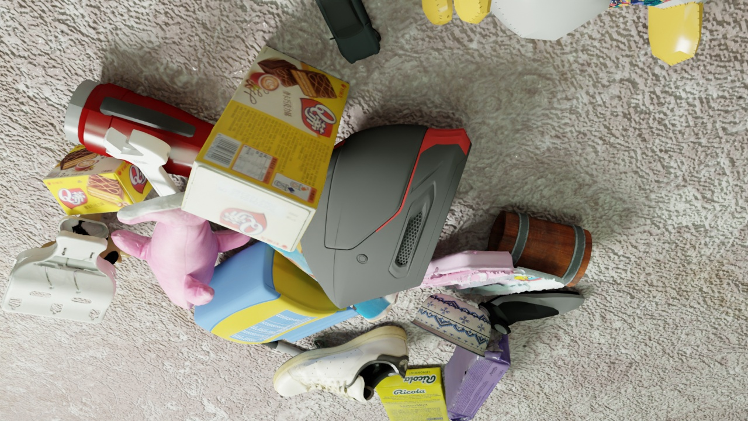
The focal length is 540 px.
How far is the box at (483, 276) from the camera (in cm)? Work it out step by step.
Opposite edges: (420, 285), (564, 285)
True size across the line of sight ~ 19.3 cm
Size in pixels = 564 - 420 = 144 px
Depth = focal length * true size / size in pixels = 540 * 19.3 / 144 = 72.4 cm
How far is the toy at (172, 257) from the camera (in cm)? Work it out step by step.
Opposite edges: (118, 211), (212, 275)
True size across the line of sight ~ 15.4 cm
Size in pixels = sqrt((212 - 118)**2 + (275 - 211)**2) = 114 px
Depth = focal length * true size / size in pixels = 540 * 15.4 / 114 = 72.9 cm
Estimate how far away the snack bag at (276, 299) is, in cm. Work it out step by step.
Opposite edges: (194, 317), (357, 314)
True size across the line of sight ~ 25.3 cm
Size in pixels = sqrt((357 - 194)**2 + (317 - 314)**2) = 163 px
Depth = focal length * true size / size in pixels = 540 * 25.3 / 163 = 83.8 cm
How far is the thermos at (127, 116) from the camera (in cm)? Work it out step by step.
Opposite edges: (68, 105), (199, 151)
True size across the line of sight ~ 16.5 cm
Size in pixels = sqrt((199 - 68)**2 + (151 - 105)**2) = 139 px
Depth = focal length * true size / size in pixels = 540 * 16.5 / 139 = 64.1 cm
